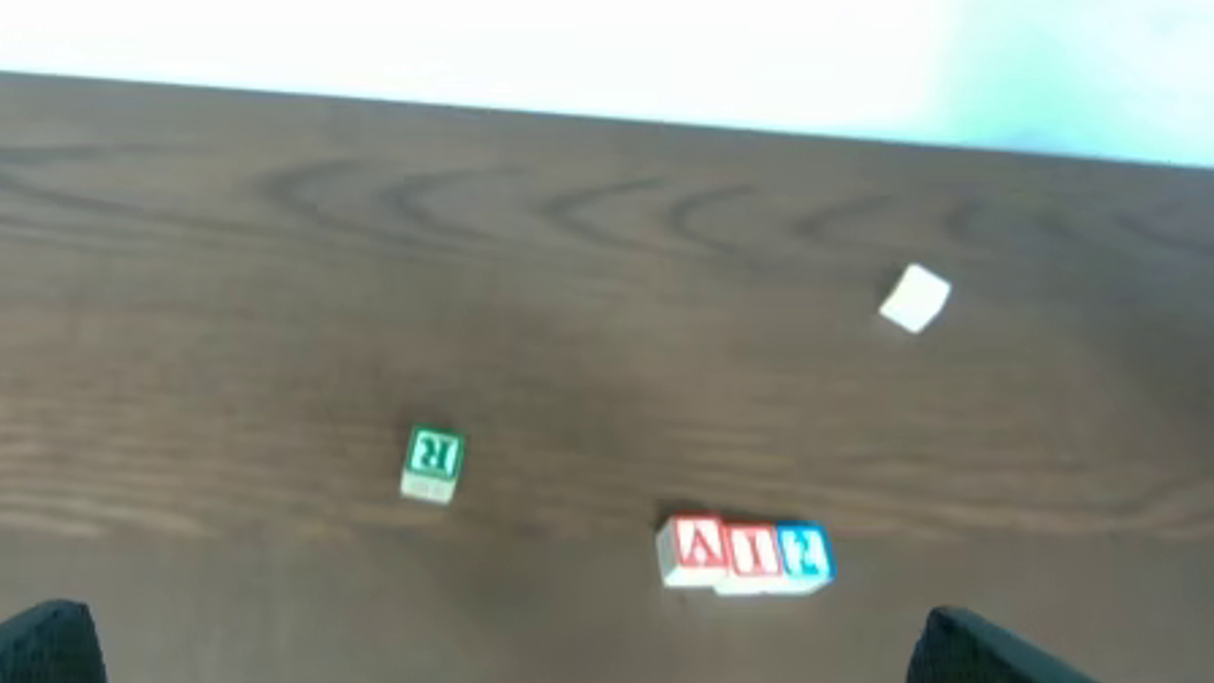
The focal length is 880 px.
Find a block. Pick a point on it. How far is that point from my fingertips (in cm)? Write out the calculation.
Where the fingertips would meet: at (488, 648), depth ~ 9.5 cm
Block: at (440, 445), depth ~ 49.4 cm
Ahead = object depth - fingertip depth = 49.4 - 9.5 = 39.9 cm
Right of the fingertips ~ -3.1 cm
Down from the fingertips ~ 2.7 cm
Total distance = sqrt(ahead**2 + right**2 + down**2) = sqrt(39.9**2 + (-3.1)**2 + 2.7**2) = 40.1 cm
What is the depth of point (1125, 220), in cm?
73.7
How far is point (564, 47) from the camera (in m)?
0.67
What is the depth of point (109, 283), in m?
0.55
